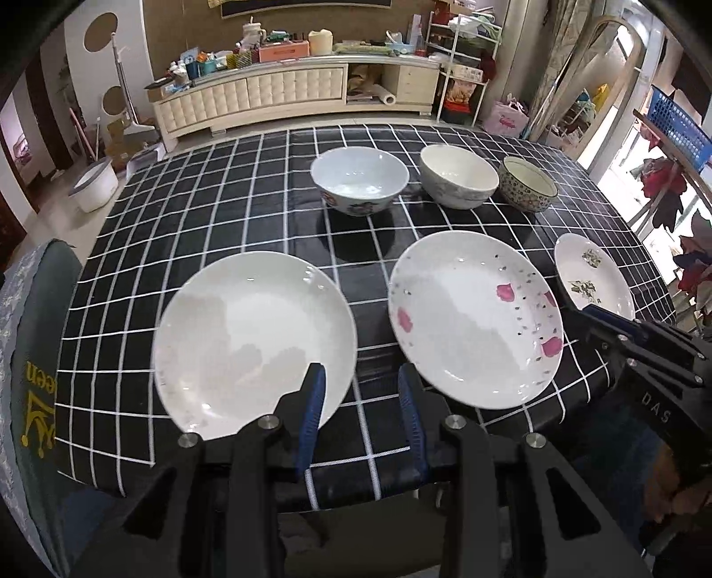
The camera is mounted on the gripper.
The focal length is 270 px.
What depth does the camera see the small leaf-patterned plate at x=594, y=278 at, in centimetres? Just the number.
29.4

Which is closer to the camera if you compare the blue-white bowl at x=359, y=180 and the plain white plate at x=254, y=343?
plain white plate

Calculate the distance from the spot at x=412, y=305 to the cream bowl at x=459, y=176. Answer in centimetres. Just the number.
23.3

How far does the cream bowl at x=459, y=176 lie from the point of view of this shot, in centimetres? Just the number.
35.2

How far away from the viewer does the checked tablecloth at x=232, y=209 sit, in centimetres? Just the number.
31.5

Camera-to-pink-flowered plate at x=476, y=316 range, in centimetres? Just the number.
25.2

